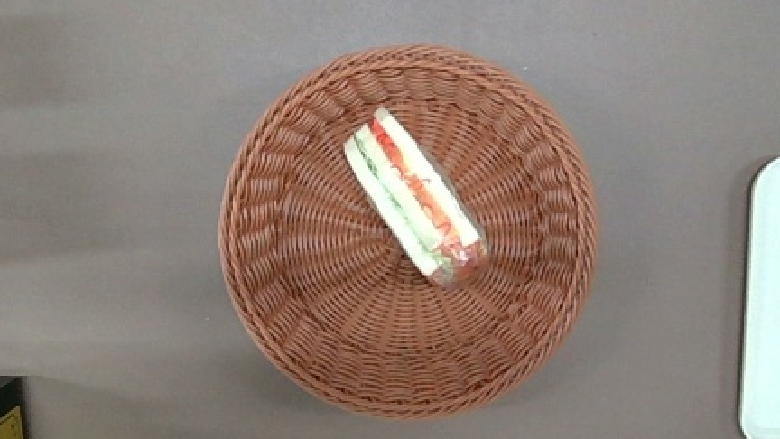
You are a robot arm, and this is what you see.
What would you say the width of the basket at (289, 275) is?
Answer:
29.1 cm.
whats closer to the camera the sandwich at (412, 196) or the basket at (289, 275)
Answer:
The sandwich.
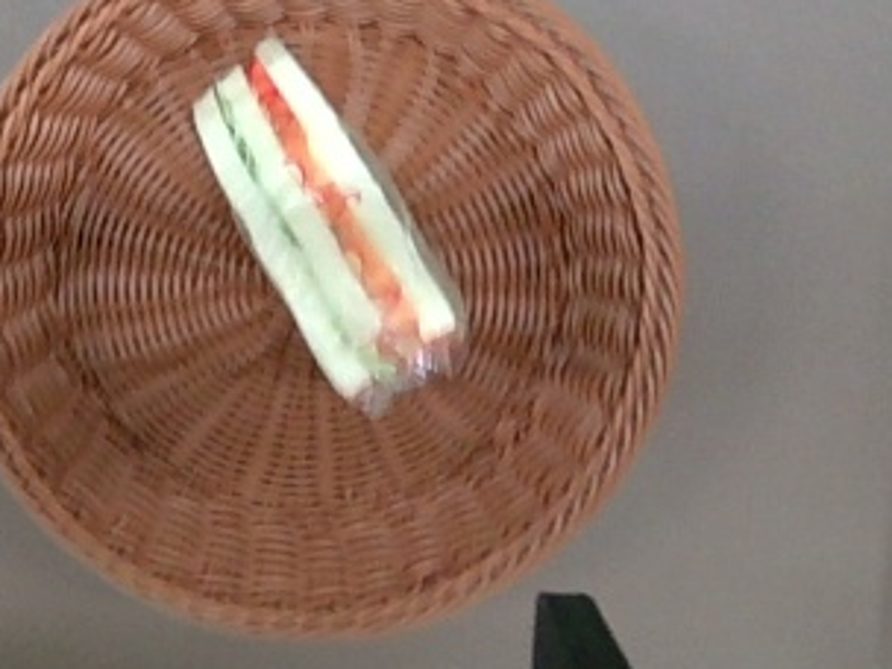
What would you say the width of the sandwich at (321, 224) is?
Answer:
5.2 cm.
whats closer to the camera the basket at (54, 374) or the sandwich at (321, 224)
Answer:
The sandwich.
